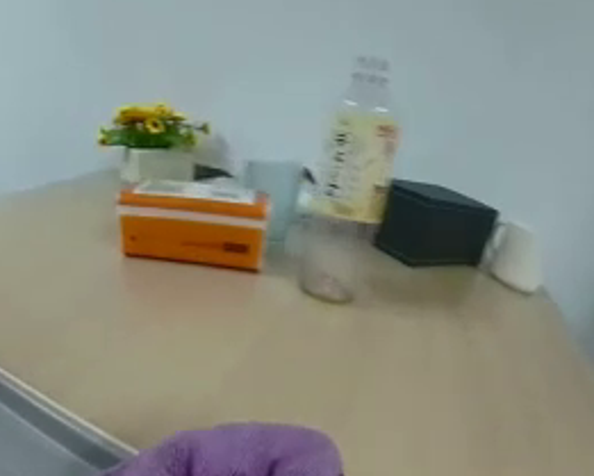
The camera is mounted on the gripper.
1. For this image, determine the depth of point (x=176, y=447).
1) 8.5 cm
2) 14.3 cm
1) 8.5 cm
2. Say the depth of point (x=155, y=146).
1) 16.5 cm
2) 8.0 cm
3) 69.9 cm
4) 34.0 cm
3) 69.9 cm
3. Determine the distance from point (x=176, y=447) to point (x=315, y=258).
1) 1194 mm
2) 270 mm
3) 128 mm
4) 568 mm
2) 270 mm
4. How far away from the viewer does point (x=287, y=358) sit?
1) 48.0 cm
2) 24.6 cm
2) 24.6 cm
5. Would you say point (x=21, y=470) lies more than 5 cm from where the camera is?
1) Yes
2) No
1) Yes
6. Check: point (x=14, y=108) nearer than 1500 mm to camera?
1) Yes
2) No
1) Yes
